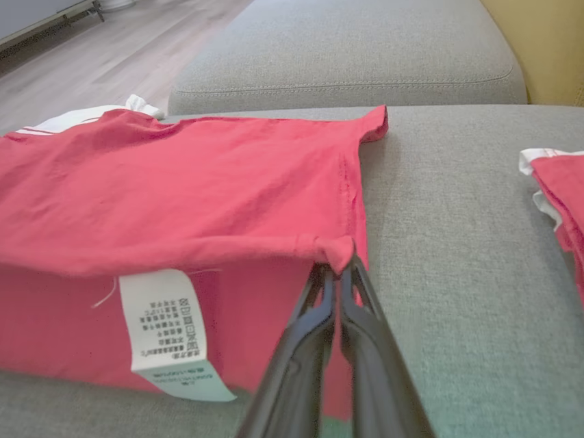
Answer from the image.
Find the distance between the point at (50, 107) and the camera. Approx. 157.2cm.
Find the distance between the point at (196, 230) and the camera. Approx. 19.5cm.
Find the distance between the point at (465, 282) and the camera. Approx. 16.2cm.
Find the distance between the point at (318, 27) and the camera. Approx. 56.2cm.
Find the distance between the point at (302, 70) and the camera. Approx. 49.2cm.
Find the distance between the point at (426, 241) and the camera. Approx. 18.5cm.
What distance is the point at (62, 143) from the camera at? Approx. 31.4cm.
